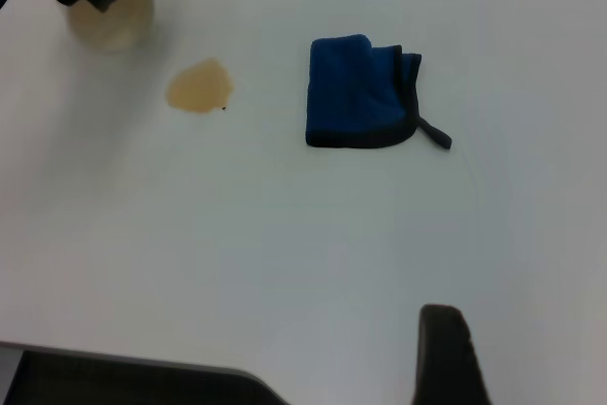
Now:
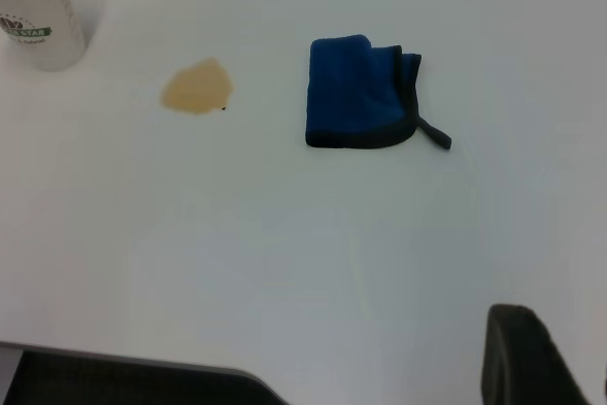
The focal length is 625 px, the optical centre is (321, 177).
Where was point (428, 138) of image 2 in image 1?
[428, 138]
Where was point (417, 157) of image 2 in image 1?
[417, 156]
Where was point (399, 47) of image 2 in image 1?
[399, 47]
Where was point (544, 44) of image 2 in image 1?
[545, 44]
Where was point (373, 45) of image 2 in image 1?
[373, 45]
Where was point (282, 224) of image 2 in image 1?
[282, 224]
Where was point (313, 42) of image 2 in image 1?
[313, 42]
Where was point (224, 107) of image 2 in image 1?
[224, 107]
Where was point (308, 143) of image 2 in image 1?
[308, 143]
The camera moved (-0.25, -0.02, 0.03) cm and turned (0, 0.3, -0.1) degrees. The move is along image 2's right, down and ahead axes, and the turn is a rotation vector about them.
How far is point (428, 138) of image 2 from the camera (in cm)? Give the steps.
Match in image 1: (428, 138)
Lens distortion: small
With the camera's turn undone = (428, 138) rotated by (0, -0.3, 0.1) degrees = (425, 138)
Parallax in x = 425 - 428 = -3 px, too small to triangulate
Estimated depth: about 57.5 cm
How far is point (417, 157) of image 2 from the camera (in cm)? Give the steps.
Match in image 1: (417, 156)
Lens distortion: small
With the camera's turn undone = (417, 156) rotated by (0, -0.3, 0.1) degrees = (414, 156)
Parallax in x = 414 - 417 = -3 px, too small to triangulate
Estimated depth: about 56.4 cm
